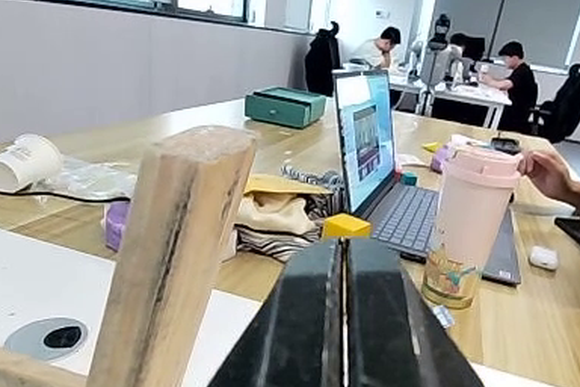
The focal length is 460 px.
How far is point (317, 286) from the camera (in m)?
0.07
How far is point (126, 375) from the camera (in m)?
0.12
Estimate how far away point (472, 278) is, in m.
0.52
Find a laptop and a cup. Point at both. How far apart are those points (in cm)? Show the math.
Laptop: at (399, 212), depth: about 76.4 cm
Cup: at (481, 179), depth: about 49.0 cm
Difference across the image: about 5.3 cm
Depth difference = 76.4 - 49.0 = 27.4 cm
Straight-line distance = sqrt(difference across the image^2 + depth difference^2) = sqrt(5.3^2 + 27.4^2) = 27.9 cm
